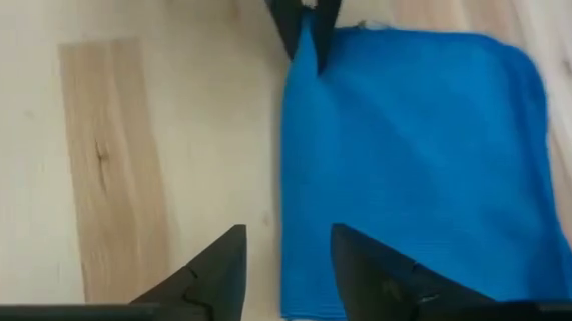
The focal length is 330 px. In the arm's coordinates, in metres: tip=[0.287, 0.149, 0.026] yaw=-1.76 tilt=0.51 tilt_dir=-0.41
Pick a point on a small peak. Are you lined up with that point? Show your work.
Small peak: at (314, 47)
Going straight down, the gripper lands at: (269, 231)
Gap right in the image ≈ 0.022 m
Gap up in the image ≈ 0.091 m
Image right, in the arm's axes = (cos(yaw), sin(yaw)) = (cos(-1.76), sin(-1.76)) = (-0.188, -0.982)
Image up, in the arm's axes = (-sin(yaw), cos(yaw)) = (0.982, -0.188)
Move = gap right * image right + gap up * image up = 0.022 * (-0.188, -0.982) + 0.091 * (0.982, -0.188) = (0.085, -0.039) m
Target = tip + move = (0.287, 0.149) + (0.085, -0.039) = (0.372, 0.110) m
Length of the move = sqrt(0.085^2 + (-0.039)^2) = 0.094 m
Lined up (within 0.02 m)? 0.094 >= 0.02, so no
